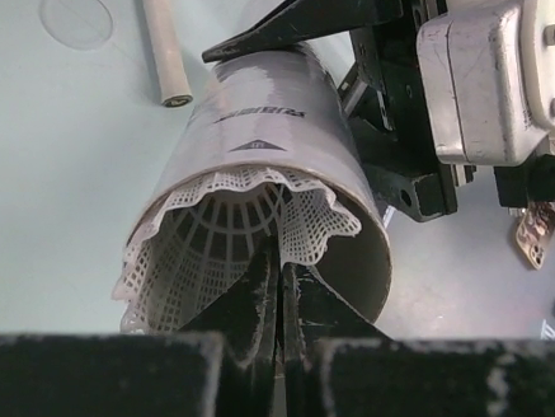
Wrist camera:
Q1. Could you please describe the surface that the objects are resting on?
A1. They are resting on a smooth, pale blue-green surface.

Q2. Depth estimate for the spot at pixel 534,303, please.
A2. That's 76.9 centimetres.

Q3. What is the Euclidean distance between the racket handle seen at 159,36 and the tube seen at 271,137?
A3. I get 40.3 centimetres.

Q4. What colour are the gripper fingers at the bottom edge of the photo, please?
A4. Black

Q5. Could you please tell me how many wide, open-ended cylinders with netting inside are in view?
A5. Just one

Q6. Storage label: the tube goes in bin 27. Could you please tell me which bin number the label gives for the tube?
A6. The label says the tube goes in bin 27.

